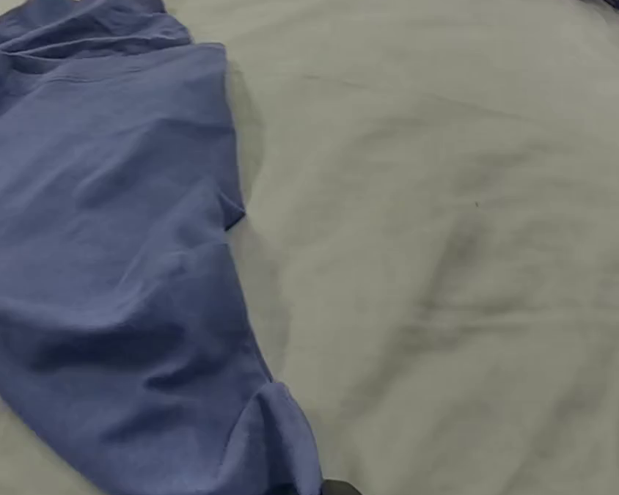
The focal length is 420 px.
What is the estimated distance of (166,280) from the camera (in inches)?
5.24

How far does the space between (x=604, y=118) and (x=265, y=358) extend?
0.947 feet

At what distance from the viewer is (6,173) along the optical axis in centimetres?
17.8

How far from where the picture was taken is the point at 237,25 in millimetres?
292

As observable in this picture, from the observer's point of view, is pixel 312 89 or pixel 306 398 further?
pixel 312 89

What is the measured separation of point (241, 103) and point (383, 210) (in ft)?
0.34

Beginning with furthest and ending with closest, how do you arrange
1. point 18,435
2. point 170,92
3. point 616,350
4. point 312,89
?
point 312,89, point 170,92, point 616,350, point 18,435

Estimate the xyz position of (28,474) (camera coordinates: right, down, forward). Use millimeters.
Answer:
(-93, 70, 101)

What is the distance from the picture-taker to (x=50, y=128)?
200mm

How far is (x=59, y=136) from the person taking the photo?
0.20 metres

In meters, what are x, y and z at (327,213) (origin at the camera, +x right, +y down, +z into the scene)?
(0.007, -0.014, 0.171)

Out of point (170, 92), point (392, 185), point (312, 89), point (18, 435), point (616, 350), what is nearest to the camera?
point (18, 435)

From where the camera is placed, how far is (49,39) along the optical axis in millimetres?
263

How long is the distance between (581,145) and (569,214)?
0.239ft

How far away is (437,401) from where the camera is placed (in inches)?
4.87

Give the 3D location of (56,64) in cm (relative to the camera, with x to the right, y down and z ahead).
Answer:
(-18.0, -13.8, 25.0)

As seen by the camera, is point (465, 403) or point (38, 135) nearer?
point (465, 403)

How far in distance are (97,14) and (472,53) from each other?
0.958 ft

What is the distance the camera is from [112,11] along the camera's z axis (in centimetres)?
28.5

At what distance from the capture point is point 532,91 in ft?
0.84

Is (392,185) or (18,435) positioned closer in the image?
(18,435)

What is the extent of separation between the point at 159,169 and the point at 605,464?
0.21 metres

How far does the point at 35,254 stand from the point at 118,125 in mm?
80
